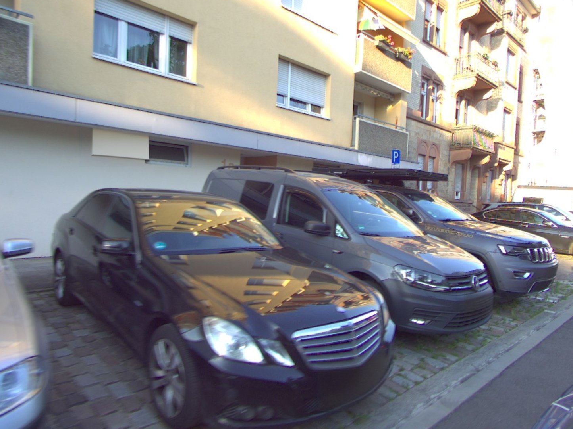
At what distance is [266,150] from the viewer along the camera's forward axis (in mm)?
10845

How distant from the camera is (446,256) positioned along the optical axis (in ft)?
14.3

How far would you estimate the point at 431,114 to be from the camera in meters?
18.5

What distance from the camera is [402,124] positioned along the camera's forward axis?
16.3 m

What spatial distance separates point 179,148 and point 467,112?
17.9 meters

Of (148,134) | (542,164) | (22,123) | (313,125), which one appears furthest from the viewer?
(542,164)

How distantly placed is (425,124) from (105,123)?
14588 millimetres

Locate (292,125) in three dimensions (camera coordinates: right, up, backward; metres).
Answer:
(0.14, 2.54, -11.75)

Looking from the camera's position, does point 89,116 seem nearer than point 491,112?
Yes

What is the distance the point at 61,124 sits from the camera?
23.9ft

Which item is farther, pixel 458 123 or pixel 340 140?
pixel 458 123

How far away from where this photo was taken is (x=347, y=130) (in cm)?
1373

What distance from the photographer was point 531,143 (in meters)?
28.0

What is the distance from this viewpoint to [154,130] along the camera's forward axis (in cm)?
785

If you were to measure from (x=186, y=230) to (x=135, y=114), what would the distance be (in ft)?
13.8

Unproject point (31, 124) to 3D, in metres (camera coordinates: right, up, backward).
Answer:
(-4.75, 1.61, -6.91)

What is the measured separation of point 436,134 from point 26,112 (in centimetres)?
1697

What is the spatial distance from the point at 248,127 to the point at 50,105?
16.8 ft

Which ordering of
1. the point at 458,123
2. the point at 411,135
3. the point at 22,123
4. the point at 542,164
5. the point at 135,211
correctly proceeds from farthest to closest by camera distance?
1. the point at 542,164
2. the point at 458,123
3. the point at 411,135
4. the point at 22,123
5. the point at 135,211

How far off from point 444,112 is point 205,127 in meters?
14.2

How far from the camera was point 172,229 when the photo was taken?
5.30 m

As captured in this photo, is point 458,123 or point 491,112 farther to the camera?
point 491,112

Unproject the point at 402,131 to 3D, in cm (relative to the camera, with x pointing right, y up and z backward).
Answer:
(444, 308, -1568)
